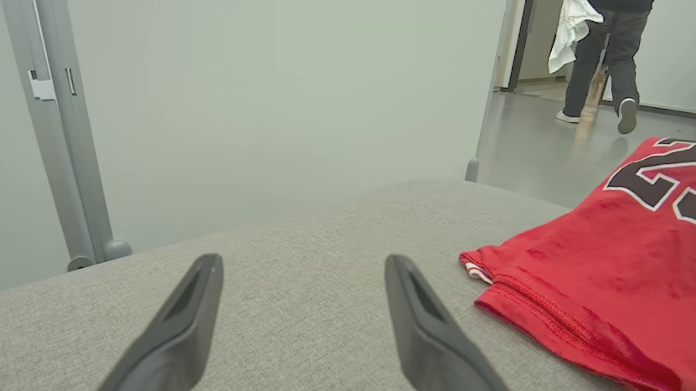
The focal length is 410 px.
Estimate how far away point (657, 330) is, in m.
0.23
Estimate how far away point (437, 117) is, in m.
1.00
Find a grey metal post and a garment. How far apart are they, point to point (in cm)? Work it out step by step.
Grey metal post: at (51, 115), depth ≈ 54.4 cm
Garment: at (662, 283), depth ≈ 25.9 cm
Offset across the image ≈ 60.0 cm
Depth offset = 54.4 − 25.9 = 28.5 cm
Total distance = √(offset across the image² + depth offset²) = √(60.0² + 28.5²) = 66.4 cm
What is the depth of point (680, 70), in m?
3.10
